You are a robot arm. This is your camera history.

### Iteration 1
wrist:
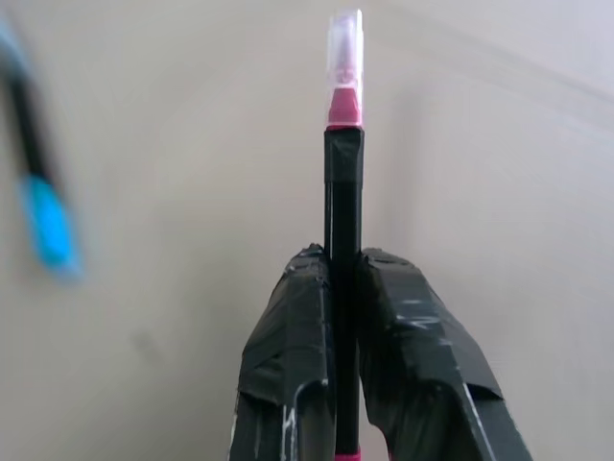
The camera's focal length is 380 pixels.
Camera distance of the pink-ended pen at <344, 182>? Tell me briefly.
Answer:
Close to 9.2 cm.
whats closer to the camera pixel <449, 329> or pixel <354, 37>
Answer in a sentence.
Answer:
The closer one is pixel <449, 329>.

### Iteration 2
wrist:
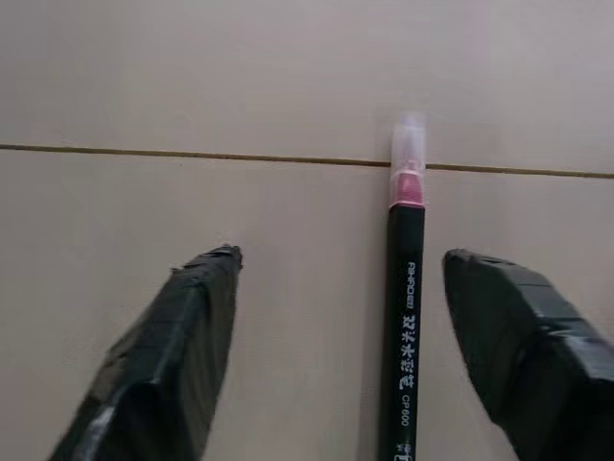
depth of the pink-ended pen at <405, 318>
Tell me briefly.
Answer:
Around 13.2 cm.
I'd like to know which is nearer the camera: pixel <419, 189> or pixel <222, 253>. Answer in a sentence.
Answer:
Pixel <222, 253> is the nearer one.
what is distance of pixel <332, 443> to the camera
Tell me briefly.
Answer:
Looks like 12.8 cm.
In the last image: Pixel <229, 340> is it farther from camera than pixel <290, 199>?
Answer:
No

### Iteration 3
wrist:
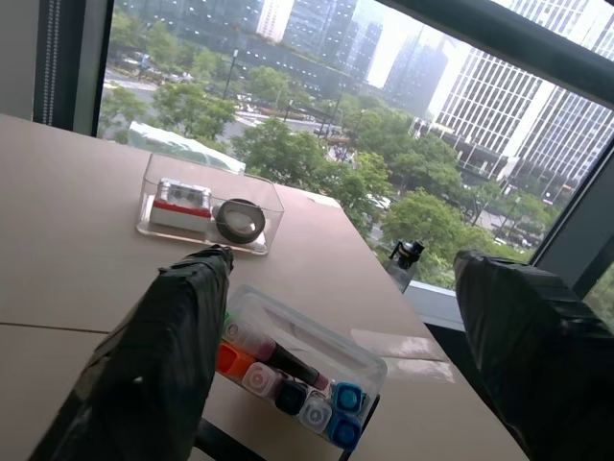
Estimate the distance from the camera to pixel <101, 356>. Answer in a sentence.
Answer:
It's about 6.3 cm away.
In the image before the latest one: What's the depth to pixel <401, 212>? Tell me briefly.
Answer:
Roughly 14.3 cm.
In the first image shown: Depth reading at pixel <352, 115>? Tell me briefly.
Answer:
Somewhere near 9.4 cm.
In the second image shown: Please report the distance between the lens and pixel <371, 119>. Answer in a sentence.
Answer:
I'd estimate 16.3 cm.
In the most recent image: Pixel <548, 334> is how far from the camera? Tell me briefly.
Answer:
Maybe 6.5 cm.
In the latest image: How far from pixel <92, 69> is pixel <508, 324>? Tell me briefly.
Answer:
Just about 94.1 cm.
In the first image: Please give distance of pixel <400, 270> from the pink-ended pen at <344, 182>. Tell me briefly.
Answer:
Around 2.6 cm, point to point.
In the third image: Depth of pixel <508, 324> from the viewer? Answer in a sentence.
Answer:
It's roughly 7.5 cm from the lens.
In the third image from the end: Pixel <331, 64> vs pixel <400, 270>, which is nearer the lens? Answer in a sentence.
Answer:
Pretty sure it's pixel <400, 270>.
